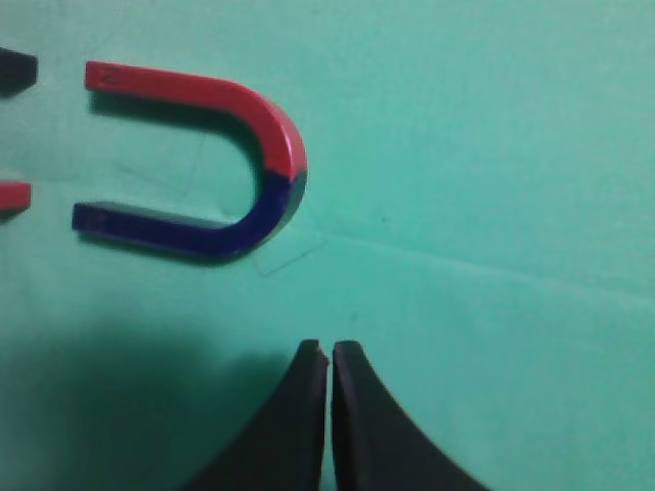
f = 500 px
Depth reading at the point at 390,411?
0.086 m
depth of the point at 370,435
0.076 m
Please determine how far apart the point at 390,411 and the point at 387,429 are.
0.007 m
